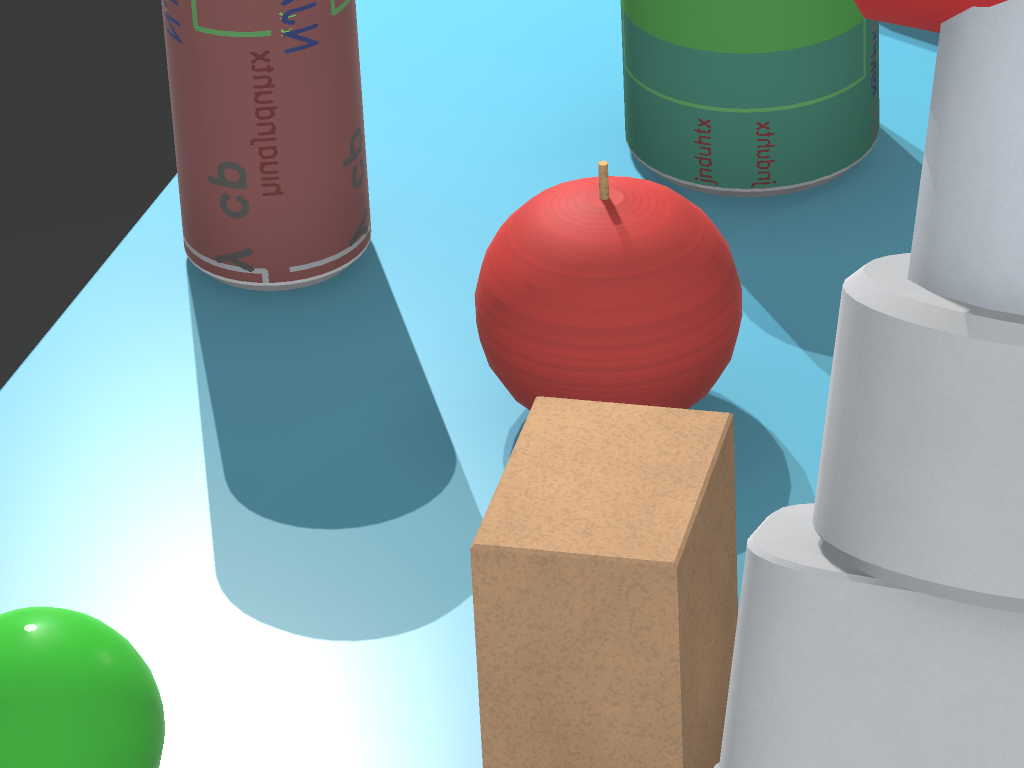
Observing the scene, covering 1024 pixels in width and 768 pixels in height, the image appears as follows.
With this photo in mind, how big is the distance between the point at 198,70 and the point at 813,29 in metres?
0.175

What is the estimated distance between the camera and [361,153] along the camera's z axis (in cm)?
131.0

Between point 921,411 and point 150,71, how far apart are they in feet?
7.176

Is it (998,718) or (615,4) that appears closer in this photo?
(998,718)

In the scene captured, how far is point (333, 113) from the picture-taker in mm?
1291

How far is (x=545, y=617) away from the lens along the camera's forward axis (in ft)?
3.406

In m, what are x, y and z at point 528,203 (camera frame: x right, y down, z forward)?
(0.004, -0.047, 1.231)

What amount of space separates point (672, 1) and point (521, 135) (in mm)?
86

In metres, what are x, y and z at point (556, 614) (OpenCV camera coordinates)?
(0.010, 0.051, 1.037)

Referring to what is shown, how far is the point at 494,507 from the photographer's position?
1.045 m

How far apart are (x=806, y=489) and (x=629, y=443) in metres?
0.159

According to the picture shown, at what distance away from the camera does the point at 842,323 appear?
75.6 cm

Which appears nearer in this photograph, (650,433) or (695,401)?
(650,433)

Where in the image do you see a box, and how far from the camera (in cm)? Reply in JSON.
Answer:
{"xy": [608, 589], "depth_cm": 103.0}

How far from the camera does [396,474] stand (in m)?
1.231

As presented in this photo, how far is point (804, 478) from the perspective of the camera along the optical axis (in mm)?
1220

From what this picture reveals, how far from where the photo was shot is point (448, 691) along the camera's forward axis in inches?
45.11

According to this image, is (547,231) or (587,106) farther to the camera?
(587,106)
